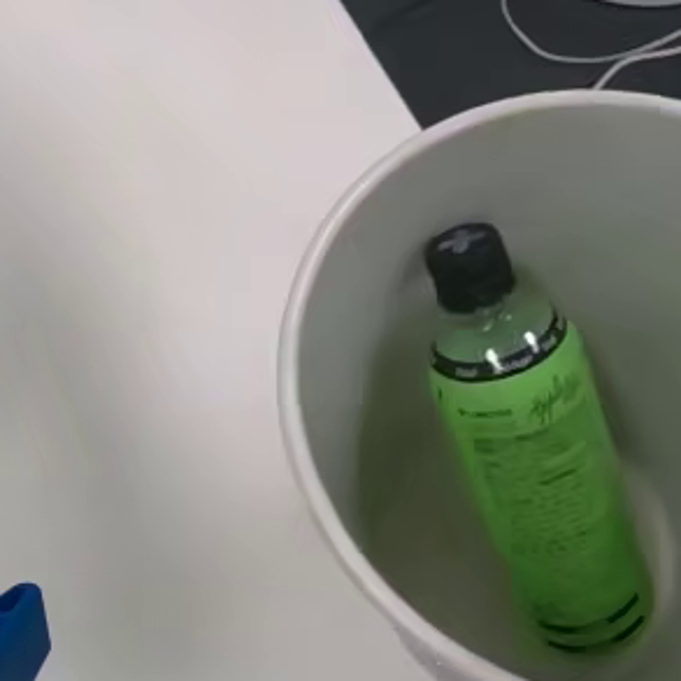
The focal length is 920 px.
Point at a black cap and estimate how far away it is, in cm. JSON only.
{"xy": [470, 266], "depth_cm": 34.6}
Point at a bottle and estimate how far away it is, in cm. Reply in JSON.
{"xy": [526, 414], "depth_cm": 34.4}
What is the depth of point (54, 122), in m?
0.618
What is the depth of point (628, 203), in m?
0.354
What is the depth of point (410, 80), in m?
1.616
